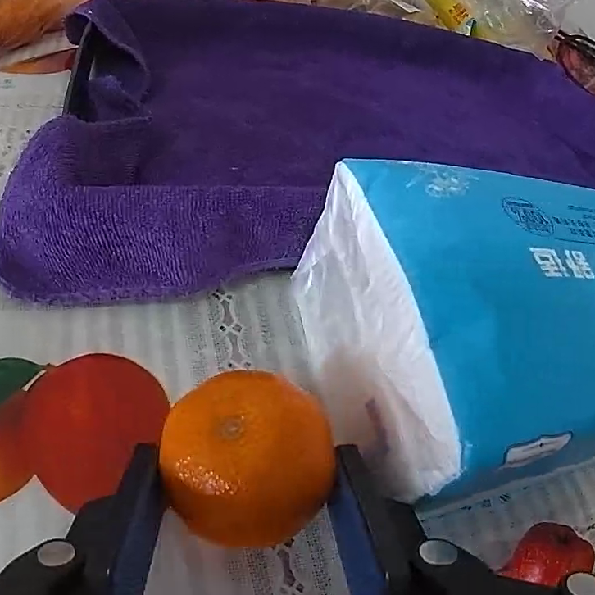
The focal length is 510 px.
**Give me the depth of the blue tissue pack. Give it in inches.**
Approx. 3.7 in.

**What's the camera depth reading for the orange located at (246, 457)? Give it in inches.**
Approx. 3.8 in.

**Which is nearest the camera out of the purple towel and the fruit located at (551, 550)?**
The fruit.

